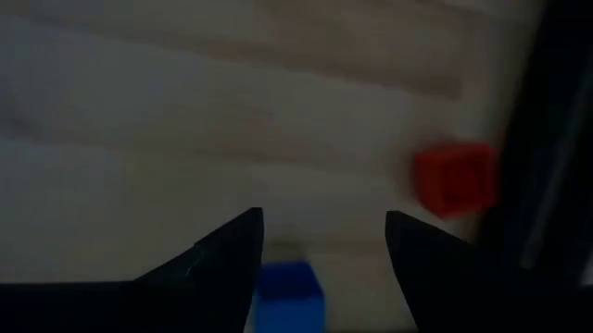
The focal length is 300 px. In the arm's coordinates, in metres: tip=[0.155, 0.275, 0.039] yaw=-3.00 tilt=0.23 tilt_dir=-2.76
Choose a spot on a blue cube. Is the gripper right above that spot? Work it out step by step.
Blue cube: at (289, 289)
Going straight down, the gripper lands at: (299, 177)
Error right in the image: about -0.010 m
Error up in the image: about -0.047 m
Image right, in the arm's axes = (cos(yaw), sin(yaw)) = (cos(-3.00), sin(-3.00)) = (-0.990, -0.141)
Image up, in the arm's axes = (-sin(yaw), cos(yaw)) = (0.141, -0.990)
Move = error right * image right + error up * image up = -0.010 * (-0.990, -0.141) + (-0.047) * (0.141, -0.990) = (0.003, 0.048) m
New position = tip + move = (0.155, 0.275) + (0.003, 0.048) = (0.158, 0.323) m
Length of the move = sqrt(0.003^2 + 0.048^2) = 0.048 m
Lined up (within 0.02 m)? 0.048 >= 0.02, so no
